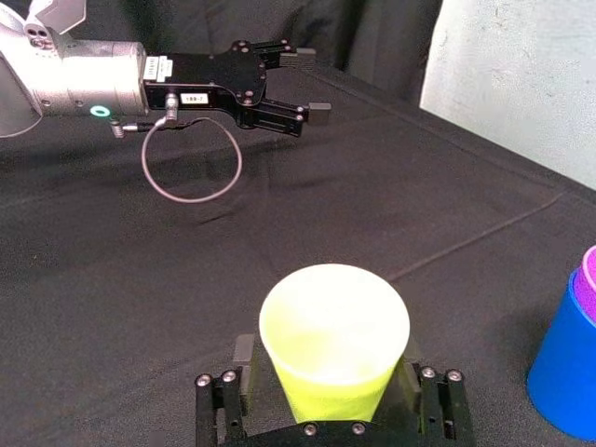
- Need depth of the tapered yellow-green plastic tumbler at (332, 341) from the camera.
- 188 mm
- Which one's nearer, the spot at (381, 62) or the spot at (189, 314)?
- The spot at (189, 314)
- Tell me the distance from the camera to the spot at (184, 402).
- 213 mm
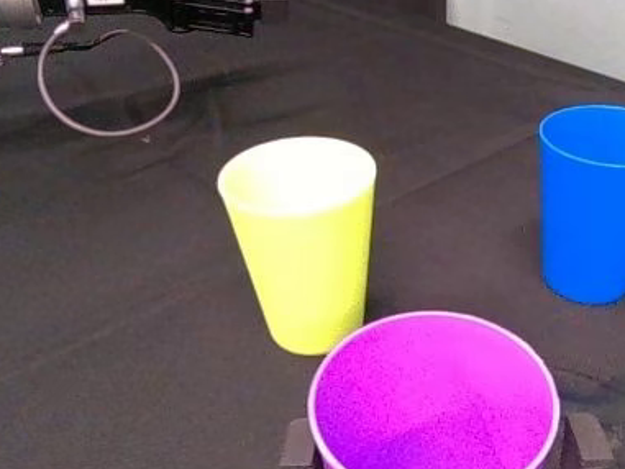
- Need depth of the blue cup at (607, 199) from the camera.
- 258 mm
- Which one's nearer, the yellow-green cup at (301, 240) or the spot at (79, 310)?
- The yellow-green cup at (301, 240)
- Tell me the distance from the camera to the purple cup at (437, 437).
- 206 mm
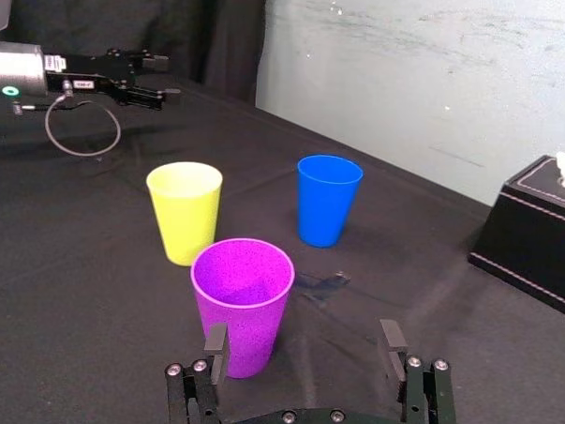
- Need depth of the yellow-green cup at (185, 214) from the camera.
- 304 mm
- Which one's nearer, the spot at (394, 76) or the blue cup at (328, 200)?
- The blue cup at (328, 200)
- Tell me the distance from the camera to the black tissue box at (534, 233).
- 334 mm
